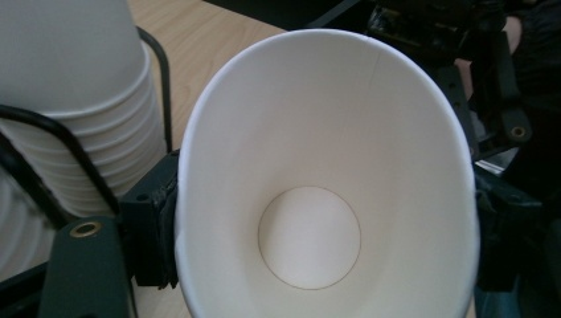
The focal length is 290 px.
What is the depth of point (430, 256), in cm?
7.6
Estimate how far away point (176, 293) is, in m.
0.211
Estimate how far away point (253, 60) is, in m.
0.082
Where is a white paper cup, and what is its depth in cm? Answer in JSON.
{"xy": [331, 199], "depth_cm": 14.0}
